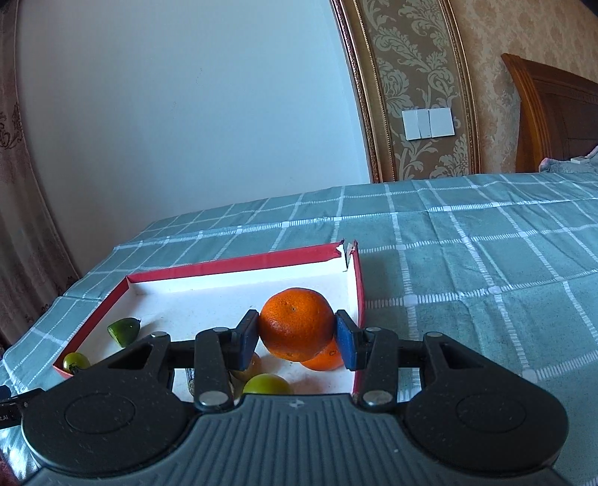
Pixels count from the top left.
[request] Pixel <121, 218> and pixel <507, 345>: which of them is farther from the lens?
[A] pixel <121, 218>
[B] pixel <507, 345>
[reply] A
[request] Is pixel <359, 220> nearer than 20 centimetres to the camera or not?
[A] Yes
[B] No
[reply] B
[request] depth from camera for pixel <467, 129>
[A] 23 centimetres
[B] 41 centimetres
[C] 13 centimetres
[D] 71 centimetres
[reply] D
[request] Pixel <91, 97> — depth?
[A] 32 centimetres
[B] 68 centimetres
[C] 15 centimetres
[D] 7 centimetres
[reply] B
[request] What's the z-distance of pixel <329, 252> from the camera?
[A] 30 centimetres
[B] 64 centimetres
[C] 14 centimetres
[reply] A
[request] Please compute the straight-line distance between pixel <133, 311> and pixel <359, 220>.
[A] 59 centimetres
[B] 160 centimetres
[C] 36 centimetres
[D] 97 centimetres
[reply] C
[request] Compute the depth of pixel <133, 311> in camera coordinates.
[A] 15 centimetres
[B] 33 centimetres
[C] 22 centimetres
[reply] B
[request] Distance, pixel <467, 129> to pixel <329, 252>?
[A] 253 centimetres
[B] 75 centimetres
[C] 113 centimetres
[D] 169 centimetres
[reply] B
